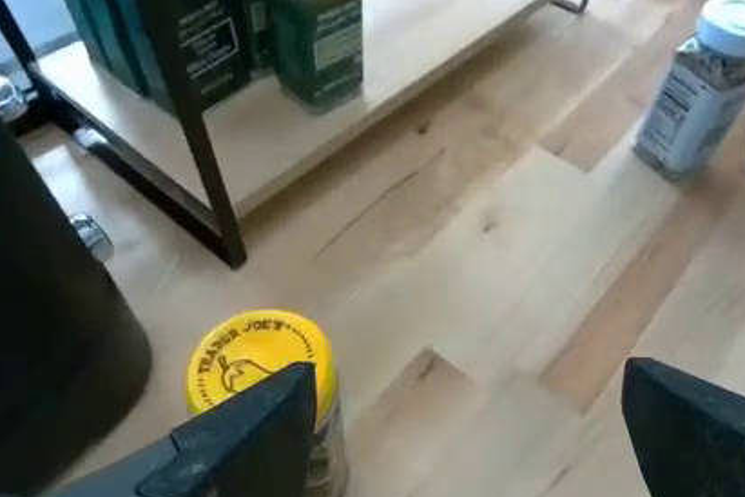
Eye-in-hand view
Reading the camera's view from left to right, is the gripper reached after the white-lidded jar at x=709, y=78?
No
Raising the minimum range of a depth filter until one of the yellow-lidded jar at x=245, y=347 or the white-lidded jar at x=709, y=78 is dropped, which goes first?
The yellow-lidded jar
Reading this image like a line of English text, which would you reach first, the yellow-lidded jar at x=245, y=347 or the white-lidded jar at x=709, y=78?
The yellow-lidded jar
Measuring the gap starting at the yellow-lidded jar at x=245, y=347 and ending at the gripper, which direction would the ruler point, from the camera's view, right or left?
Right
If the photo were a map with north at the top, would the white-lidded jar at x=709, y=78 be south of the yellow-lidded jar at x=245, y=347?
No
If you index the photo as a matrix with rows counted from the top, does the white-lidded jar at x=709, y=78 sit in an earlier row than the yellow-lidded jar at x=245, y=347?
Yes
